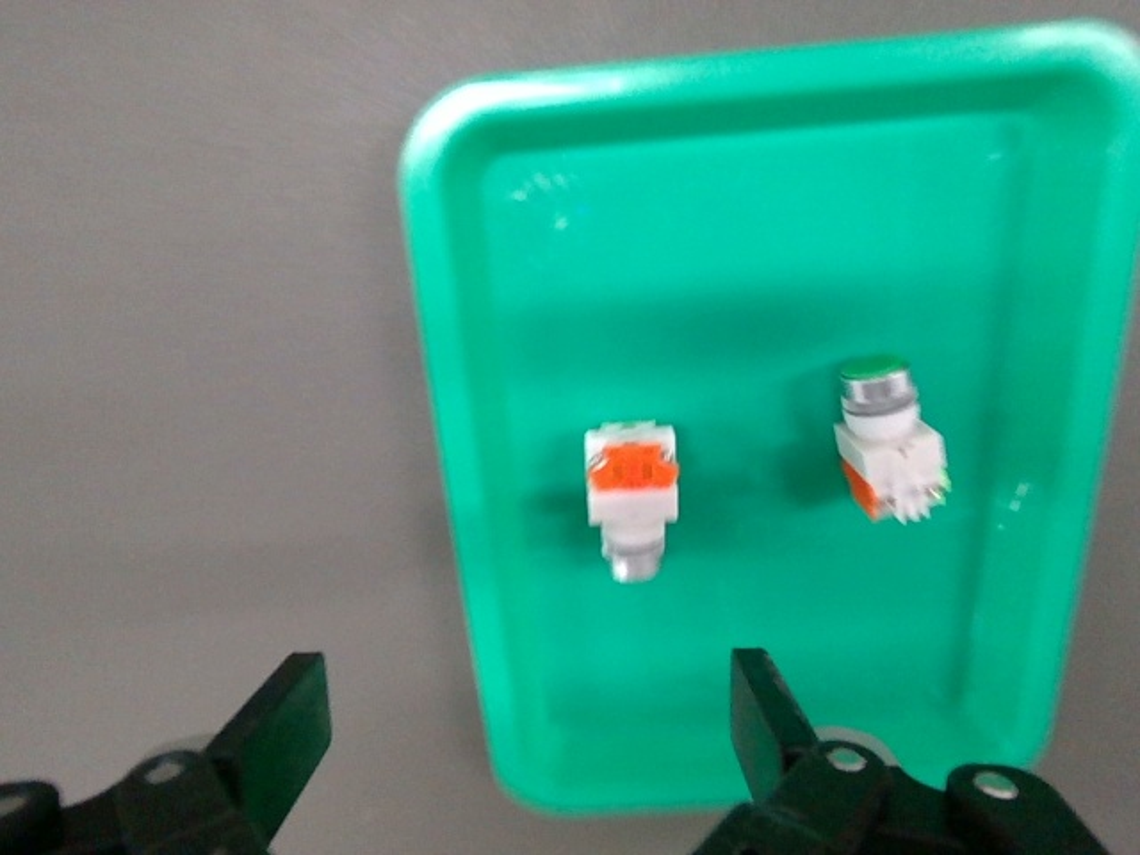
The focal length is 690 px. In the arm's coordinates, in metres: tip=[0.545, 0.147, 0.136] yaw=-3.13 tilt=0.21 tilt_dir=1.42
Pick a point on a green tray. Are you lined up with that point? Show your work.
Green tray: at (667, 241)
Spot straight below the gripper: (563, 475)
Offset right in the picture ~ 0.043 m
Offset up in the picture ~ 0.100 m
Picture right, in the arm's axes = (cos(yaw), sin(yaw)) = (cos(-3.13), sin(-3.13)) = (-1.000, -0.012)
Picture up, in the arm's axes = (-sin(yaw), cos(yaw)) = (0.012, -1.000)
Move = offset right * picture right + offset up * picture up = 0.043 * (-1.000, -0.012) + 0.100 * (0.012, -1.000) = (-0.042, -0.101) m
Goal = tip + move = (0.545, 0.147) + (-0.042, -0.101) = (0.503, 0.046) m
Distance to move = sqrt((-0.042)**2 + (-0.101)**2) = 0.109 m
Lined up (within 0.02 m)? 0.109 >= 0.02, so no
